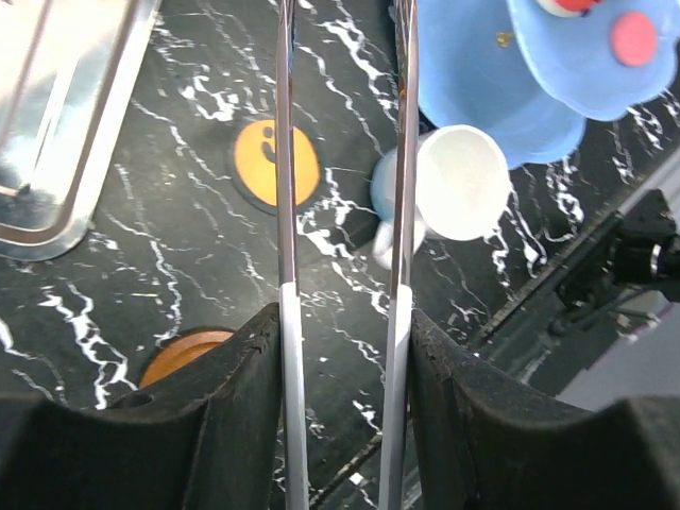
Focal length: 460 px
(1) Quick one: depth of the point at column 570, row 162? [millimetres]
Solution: 504 millimeters.
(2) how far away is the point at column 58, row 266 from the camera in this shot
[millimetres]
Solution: 336 millimeters.
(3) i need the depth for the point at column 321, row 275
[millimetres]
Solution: 408 millimeters.
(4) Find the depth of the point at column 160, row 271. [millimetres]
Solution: 361 millimeters.
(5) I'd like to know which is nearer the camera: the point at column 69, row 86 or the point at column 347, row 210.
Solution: The point at column 69, row 86.
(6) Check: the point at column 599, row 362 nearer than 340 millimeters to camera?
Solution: Nope.
